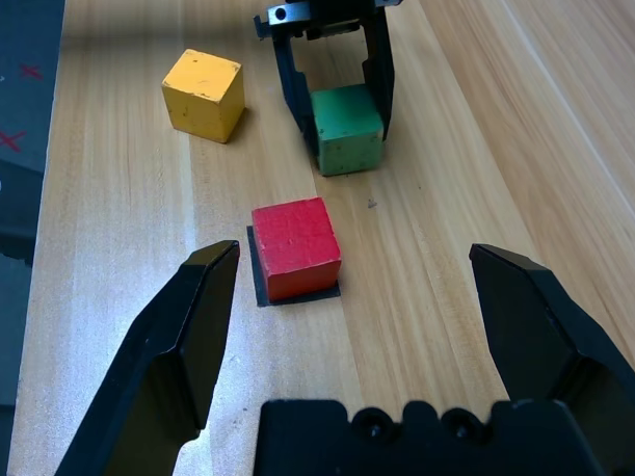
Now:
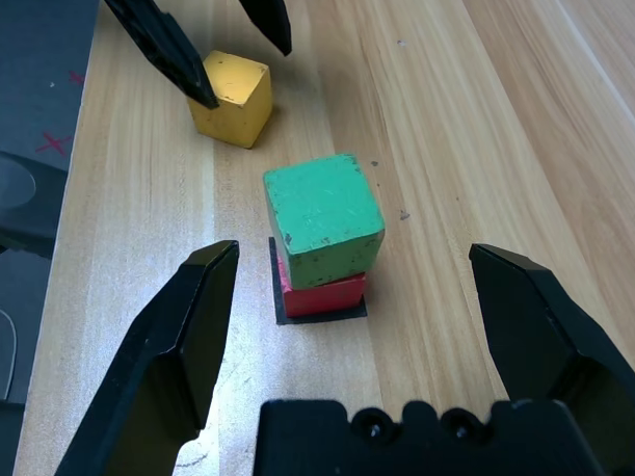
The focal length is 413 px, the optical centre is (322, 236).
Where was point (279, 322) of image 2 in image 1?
[259, 304]
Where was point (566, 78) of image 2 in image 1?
[515, 77]
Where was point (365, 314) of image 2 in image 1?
[338, 294]
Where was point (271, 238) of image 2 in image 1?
[249, 227]
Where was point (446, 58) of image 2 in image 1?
[406, 57]
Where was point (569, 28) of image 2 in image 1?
[516, 31]
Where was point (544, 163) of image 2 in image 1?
[495, 154]
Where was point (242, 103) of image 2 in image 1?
[218, 100]
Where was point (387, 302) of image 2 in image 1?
[358, 283]
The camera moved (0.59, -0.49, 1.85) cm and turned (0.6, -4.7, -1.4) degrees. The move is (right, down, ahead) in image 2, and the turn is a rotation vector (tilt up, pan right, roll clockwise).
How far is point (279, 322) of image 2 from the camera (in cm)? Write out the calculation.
Same point in image 1: (259, 304)
Lens distortion: small
Without the rotation = (259, 304) rotated by (-0.6, 4.7, 1.4) degrees = (292, 307)
Parallax in y = 307 − 322 = -15 px
Pixels from centre = 307 − 236 = 71 px
Depth = (focal length × move down − pixels from centre × move ahead) ÷ parallax = (413 × (-0.49) − 71 × 1.85) ÷ (-15) = (-202.37 − 131.35) ÷ (-15) = -333.72 ÷ (-15) = 22.2 cm
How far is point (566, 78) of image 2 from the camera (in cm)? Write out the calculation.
Same point in image 1: (515, 77)
Lens distortion: small
Without the rotation = (515, 77) rotated by (-0.6, 4.7, 1.4) degrees = (561, 80)
Parallax in x = 561 − 566 = -5 px, too small to triangulate
Estimated depth ≈ 33.1 cm
